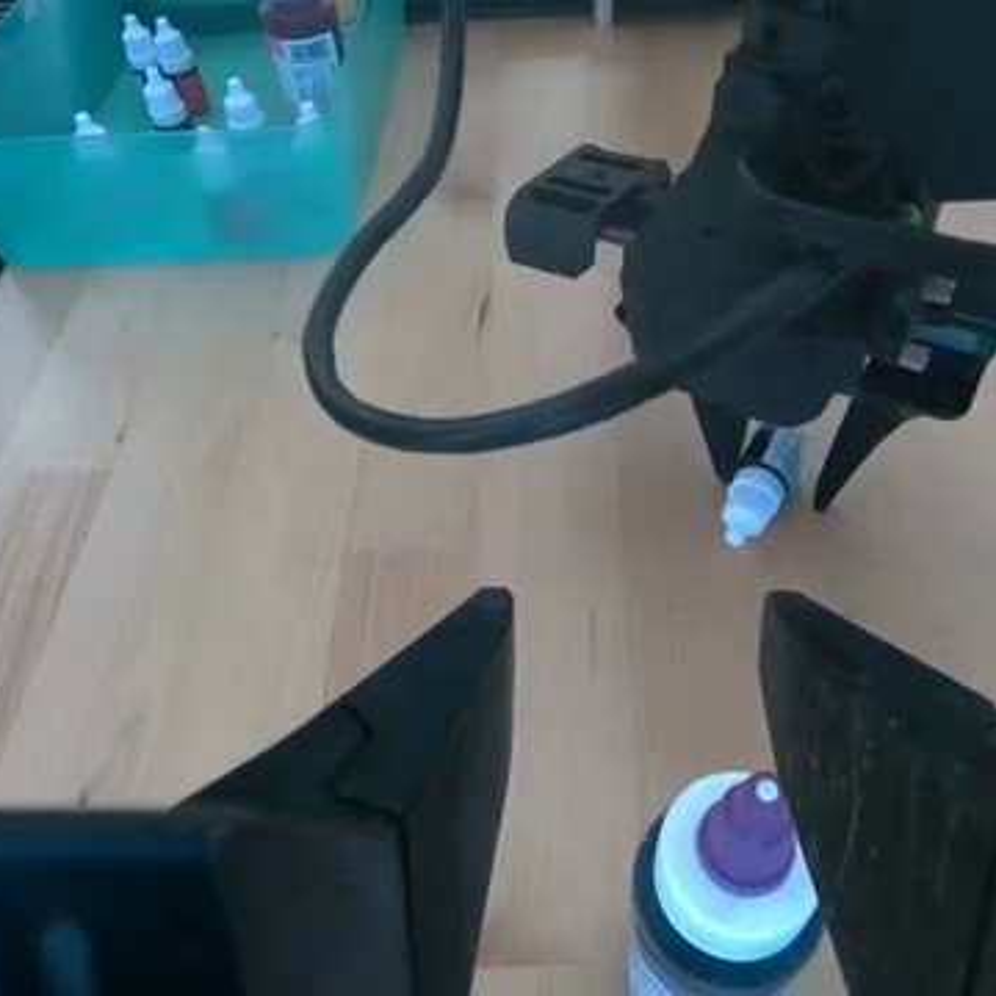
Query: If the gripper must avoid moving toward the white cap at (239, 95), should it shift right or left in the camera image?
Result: right
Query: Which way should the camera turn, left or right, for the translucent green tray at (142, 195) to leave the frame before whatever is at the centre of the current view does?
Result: right
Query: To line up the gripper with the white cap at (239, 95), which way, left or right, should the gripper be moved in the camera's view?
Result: left
